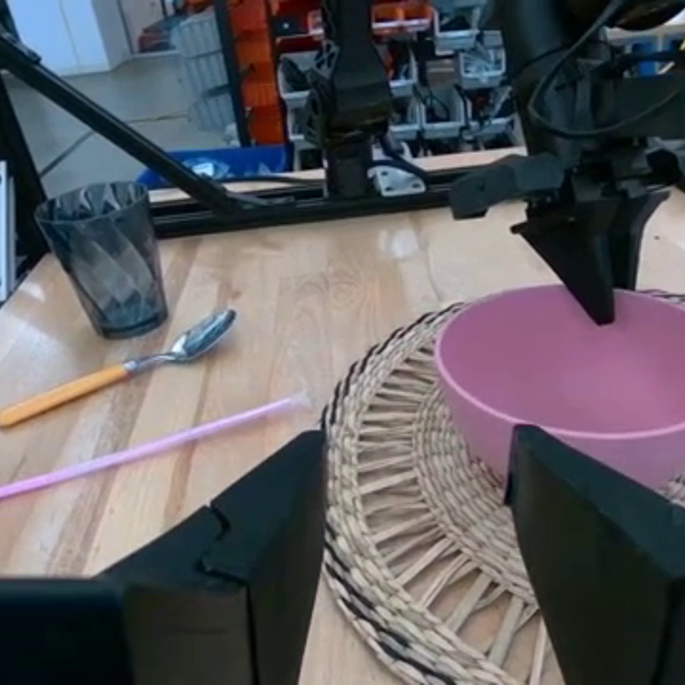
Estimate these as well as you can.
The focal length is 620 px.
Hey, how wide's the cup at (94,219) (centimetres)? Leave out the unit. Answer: 7.5
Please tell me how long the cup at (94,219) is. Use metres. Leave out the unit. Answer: 0.129
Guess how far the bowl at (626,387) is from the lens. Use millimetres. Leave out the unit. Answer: 358
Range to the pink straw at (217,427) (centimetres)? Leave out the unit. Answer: 41.8
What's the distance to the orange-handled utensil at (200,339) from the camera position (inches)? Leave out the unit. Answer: 19.3
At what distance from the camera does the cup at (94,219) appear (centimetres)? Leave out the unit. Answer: 47.2
